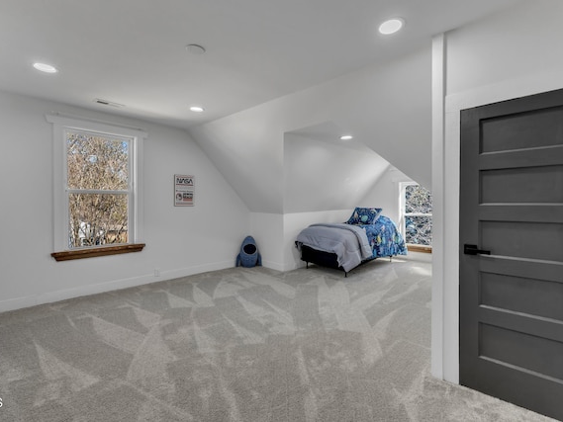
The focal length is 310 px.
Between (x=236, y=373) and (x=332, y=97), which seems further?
(x=332, y=97)

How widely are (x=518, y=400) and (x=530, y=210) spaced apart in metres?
1.11

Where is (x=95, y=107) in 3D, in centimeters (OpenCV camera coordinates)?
(-225, -126, 376)

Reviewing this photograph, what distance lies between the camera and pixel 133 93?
10.7ft

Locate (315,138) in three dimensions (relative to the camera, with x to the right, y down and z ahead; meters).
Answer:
(0.47, -1.00, 4.22)

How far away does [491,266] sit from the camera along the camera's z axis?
6.01ft

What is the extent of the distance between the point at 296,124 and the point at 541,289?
2698 mm

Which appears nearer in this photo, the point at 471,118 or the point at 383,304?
the point at 471,118

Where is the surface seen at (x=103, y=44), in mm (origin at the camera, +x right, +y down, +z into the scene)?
(-1300, -1216, 2269)

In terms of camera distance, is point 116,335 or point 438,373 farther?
point 116,335

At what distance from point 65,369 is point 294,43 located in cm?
286

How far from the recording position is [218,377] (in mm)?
2096

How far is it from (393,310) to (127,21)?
11.3ft

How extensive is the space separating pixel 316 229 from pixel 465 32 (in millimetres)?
3500

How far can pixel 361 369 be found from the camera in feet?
7.11

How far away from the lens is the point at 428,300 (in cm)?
361

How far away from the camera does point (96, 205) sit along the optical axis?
406 cm

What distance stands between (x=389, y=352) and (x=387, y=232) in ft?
11.2

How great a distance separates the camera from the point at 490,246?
1.85 metres

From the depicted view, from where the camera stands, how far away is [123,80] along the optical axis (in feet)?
9.60

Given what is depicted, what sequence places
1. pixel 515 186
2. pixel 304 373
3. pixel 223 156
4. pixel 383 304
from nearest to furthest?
pixel 515 186, pixel 304 373, pixel 383 304, pixel 223 156

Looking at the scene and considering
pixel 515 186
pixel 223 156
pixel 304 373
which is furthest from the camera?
pixel 223 156

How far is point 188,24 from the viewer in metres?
2.01
